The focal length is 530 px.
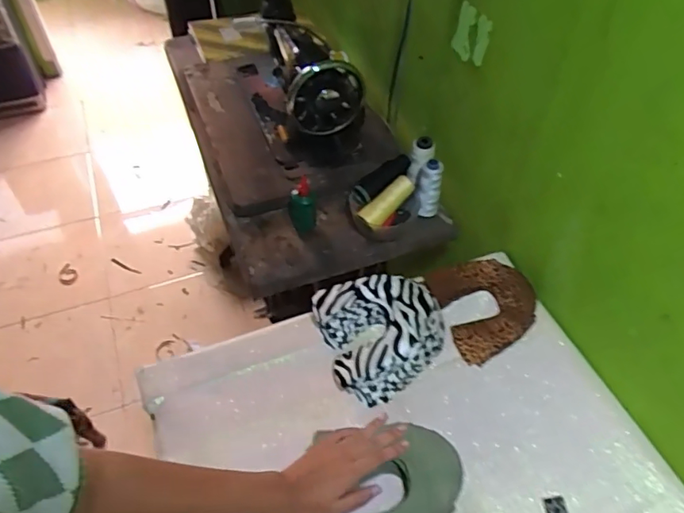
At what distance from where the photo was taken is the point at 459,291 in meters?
0.858

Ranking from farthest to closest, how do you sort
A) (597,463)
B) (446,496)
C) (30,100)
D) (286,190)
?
(30,100) > (286,190) > (597,463) > (446,496)

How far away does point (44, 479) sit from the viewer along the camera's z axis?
1.172 ft

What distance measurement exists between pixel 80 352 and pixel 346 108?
1142 mm

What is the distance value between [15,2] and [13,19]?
8.5 centimetres

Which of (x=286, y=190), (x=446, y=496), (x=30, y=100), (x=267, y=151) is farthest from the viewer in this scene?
(x=30, y=100)

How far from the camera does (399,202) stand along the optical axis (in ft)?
3.052

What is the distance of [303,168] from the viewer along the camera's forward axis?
1021mm

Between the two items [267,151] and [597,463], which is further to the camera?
[267,151]

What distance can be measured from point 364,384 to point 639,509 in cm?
36.7

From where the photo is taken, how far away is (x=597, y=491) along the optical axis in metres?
0.667

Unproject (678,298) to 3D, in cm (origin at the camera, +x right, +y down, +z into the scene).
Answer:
(38.5, 4.9, 61.1)

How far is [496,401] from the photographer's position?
0.750 m

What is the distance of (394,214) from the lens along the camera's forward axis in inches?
37.43

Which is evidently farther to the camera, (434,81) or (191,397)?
(434,81)

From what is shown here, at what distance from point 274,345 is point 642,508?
517 mm

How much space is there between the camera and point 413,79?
3.493ft

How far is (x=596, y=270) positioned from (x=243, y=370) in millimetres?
516

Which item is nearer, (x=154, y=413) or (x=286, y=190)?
(x=154, y=413)

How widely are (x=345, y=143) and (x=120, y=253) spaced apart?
43.50 inches

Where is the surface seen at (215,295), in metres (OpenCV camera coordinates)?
(-0.408, 0.124, 1.722)

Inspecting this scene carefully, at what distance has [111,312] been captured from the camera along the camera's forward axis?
5.483 ft

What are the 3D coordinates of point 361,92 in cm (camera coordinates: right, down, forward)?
(3.5, -29.2, 95.2)
